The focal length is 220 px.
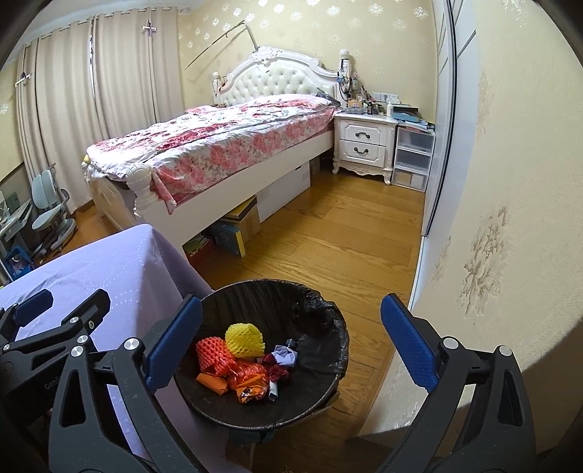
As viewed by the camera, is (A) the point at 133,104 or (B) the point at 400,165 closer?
(B) the point at 400,165

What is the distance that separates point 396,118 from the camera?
1.518 metres

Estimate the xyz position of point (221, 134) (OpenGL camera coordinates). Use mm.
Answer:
(-319, 449, -902)

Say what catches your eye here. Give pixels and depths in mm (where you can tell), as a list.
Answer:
- orange foam net [213,355]
- yellow foam net [244,340]
- crumpled pale paper [284,355]: 346 mm
- wall [492,218]
- black bag [321,320]: 347 mm

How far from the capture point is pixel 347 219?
4.484 feet

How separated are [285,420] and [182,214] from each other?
0.801 meters

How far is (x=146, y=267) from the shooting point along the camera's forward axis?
258 millimetres

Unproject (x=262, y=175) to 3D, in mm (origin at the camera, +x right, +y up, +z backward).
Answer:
(-164, 324, -1182)

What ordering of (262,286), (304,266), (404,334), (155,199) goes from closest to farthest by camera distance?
(404,334)
(262,286)
(155,199)
(304,266)

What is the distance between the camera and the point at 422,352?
0.218ft

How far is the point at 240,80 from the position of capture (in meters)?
2.233

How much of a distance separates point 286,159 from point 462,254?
1196mm

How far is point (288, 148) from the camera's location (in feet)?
4.288

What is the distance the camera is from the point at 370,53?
1.482 m

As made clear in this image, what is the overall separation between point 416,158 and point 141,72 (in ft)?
11.033

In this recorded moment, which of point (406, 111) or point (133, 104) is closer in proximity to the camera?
point (406, 111)

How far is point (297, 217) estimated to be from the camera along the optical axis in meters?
1.409

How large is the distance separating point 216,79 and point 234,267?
2739 mm
